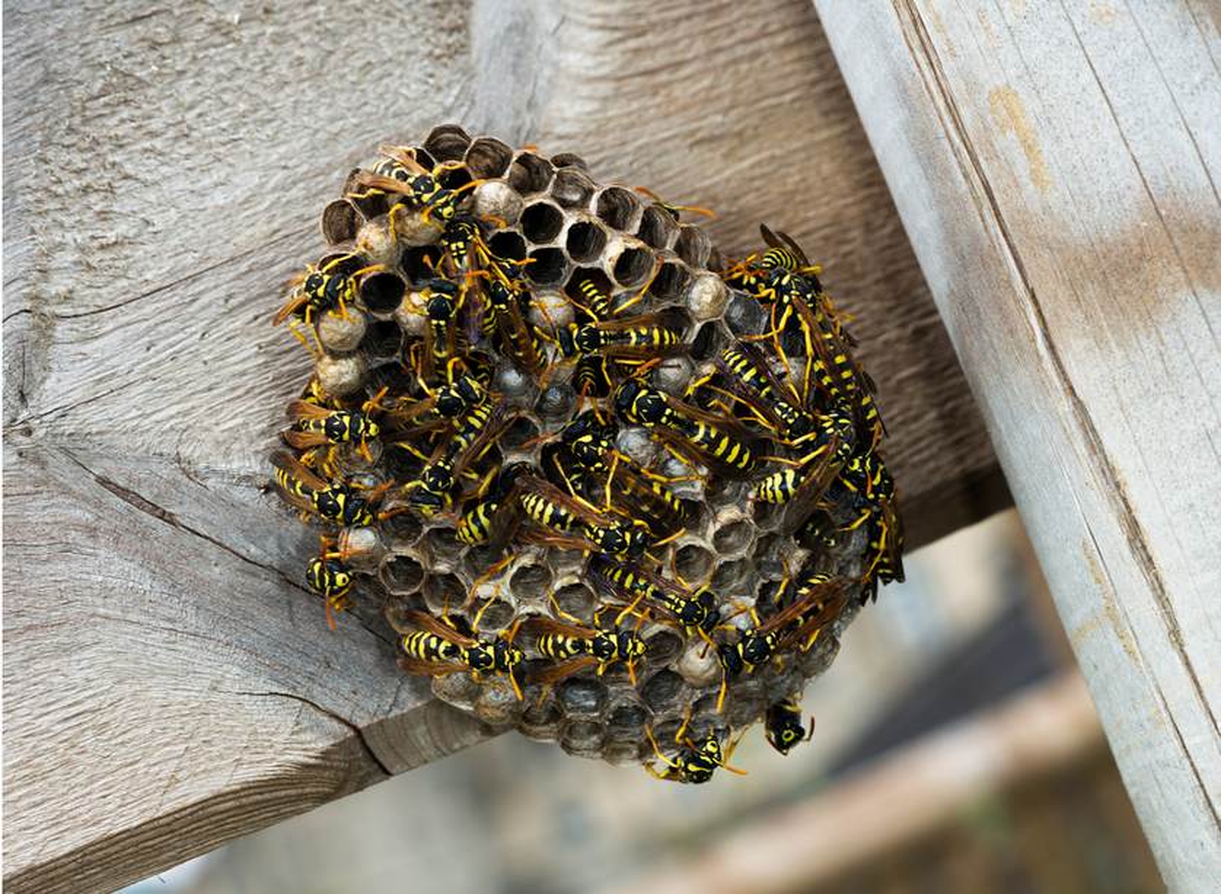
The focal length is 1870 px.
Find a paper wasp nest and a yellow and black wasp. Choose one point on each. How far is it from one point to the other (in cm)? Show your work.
Paper wasp nest: pixel (538, 406), depth ≈ 23.5 cm
Yellow and black wasp: pixel (611, 476), depth ≈ 23.3 cm
Offset across the image ≈ 1.3 cm
Depth offset = 23.5 − 23.3 = 0.2 cm
Total distance = √(offset across the image² + depth offset²) = √(1.3² + 0.2²) = 1.3 cm
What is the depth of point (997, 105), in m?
0.221
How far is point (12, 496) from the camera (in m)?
0.229
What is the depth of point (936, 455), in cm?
26.1
